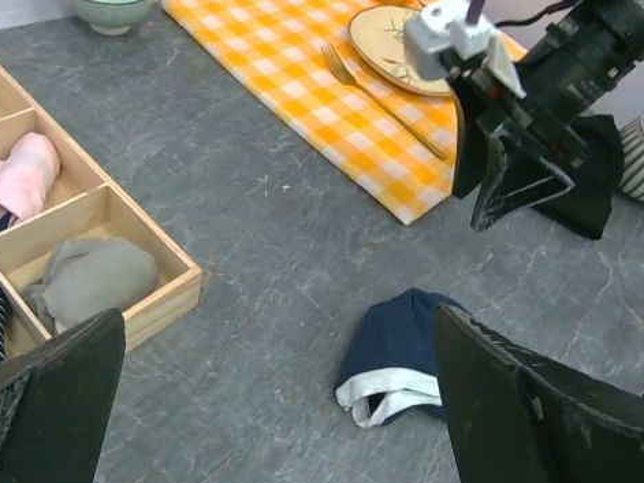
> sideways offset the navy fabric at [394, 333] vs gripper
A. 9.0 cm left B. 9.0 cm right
B
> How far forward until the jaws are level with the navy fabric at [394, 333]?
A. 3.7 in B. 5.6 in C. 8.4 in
B
